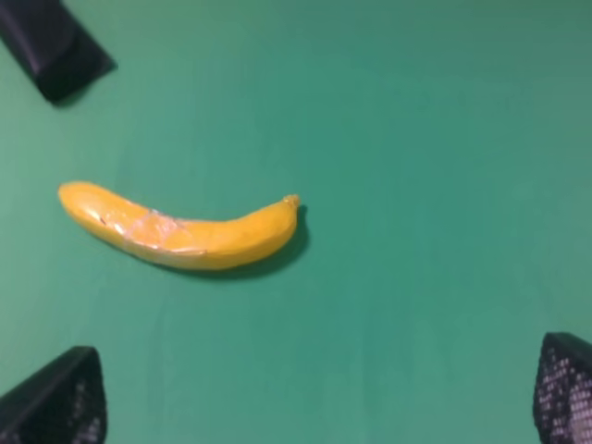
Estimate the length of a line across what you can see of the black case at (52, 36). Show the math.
Physical size ≈ 6.3 cm
Edges: (19, 62), (75, 19)
Size in pixels = sqrt((75 - 19)^2 + (62 - 19)^2) = 71 px
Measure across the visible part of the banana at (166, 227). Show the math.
Physical size ≈ 16.2 cm
Edges: (77, 222), (292, 235)
Size in pixels = sqrt((292 - 77)^2 + (235 - 222)^2) = 215 px
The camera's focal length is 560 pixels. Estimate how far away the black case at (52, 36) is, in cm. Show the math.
Distance = focal length * physical size / size in pixels = 560 * 6.3 / 71 = 49.7 cm
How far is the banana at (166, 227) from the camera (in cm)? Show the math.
Distance = focal length * physical size / size in pixels = 560 * 16.2 / 215 = 42.2 cm
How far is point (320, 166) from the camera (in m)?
0.464
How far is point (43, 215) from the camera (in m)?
0.443
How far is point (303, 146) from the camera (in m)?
0.476
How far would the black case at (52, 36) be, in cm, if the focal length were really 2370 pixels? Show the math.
Distance = focal length * physical size / size in pixels = 2370 * 6.3 / 71 = 210.3 cm
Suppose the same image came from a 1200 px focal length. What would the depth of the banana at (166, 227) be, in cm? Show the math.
Distance = focal length * physical size / size in pixels = 1200 * 16.2 / 215 = 90.4 cm
